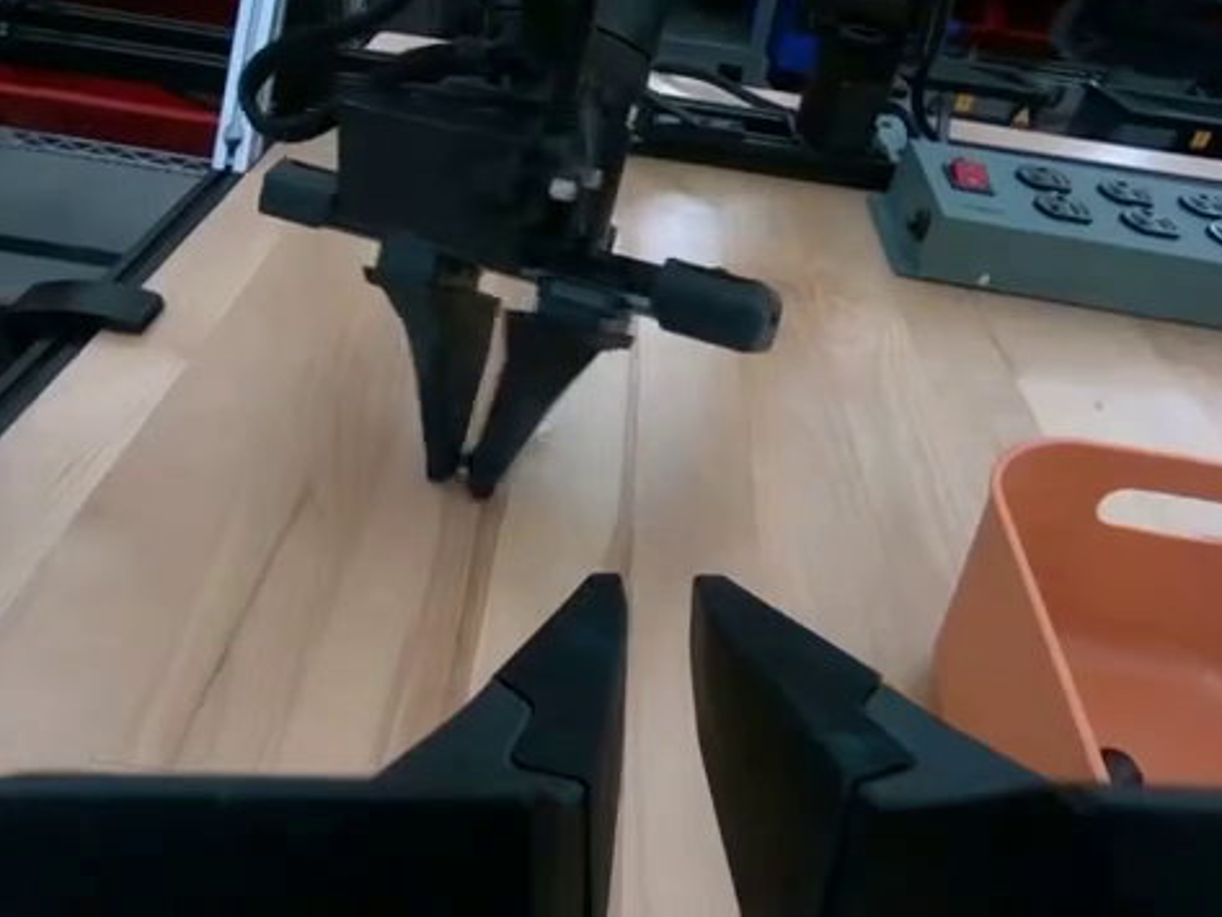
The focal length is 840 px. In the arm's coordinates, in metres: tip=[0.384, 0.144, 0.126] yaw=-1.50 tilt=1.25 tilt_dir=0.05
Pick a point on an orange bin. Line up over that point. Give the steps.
Orange bin: pixel (1192, 654)
Going straight down, the gripper lands: below the picture
Error right in the picture ≈ 0.194 m
Error up in the picture ≈ 0.093 m
Picture right, in the arm's axes = (cos(yaw), sin(yaw)) = (cos(-1.50), sin(-1.50)) = (0.071, -0.997)
Picture up, in the arm's axes = (-sin(yaw), cos(yaw)) = (0.997, 0.071)
Move = error right · picture right + error up · picture up = 0.194 · (0.071, -0.997) + 0.093 · (0.997, 0.071) = (0.106, -0.187) m
Target = tip + move = (0.384, 0.144) + (0.106, -0.187) = (0.490, -0.043) m
Length of the move = √(0.106² + (-0.187)²) = 0.215 m
Lined up before the move (within 0.02 m)? 0.215 ≥ 0.02, so no
